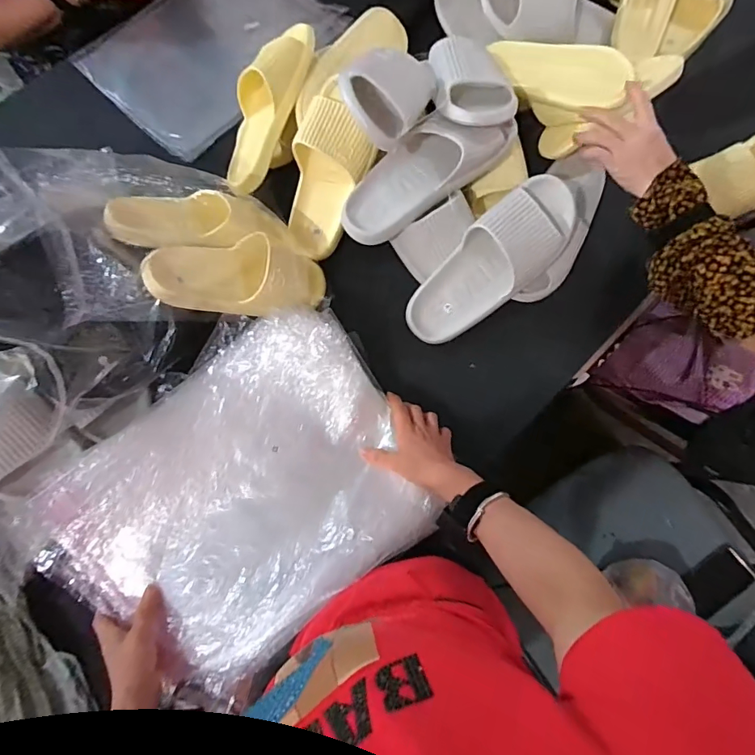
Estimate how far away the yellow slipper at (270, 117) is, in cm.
67.7
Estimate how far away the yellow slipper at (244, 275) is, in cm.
61.0
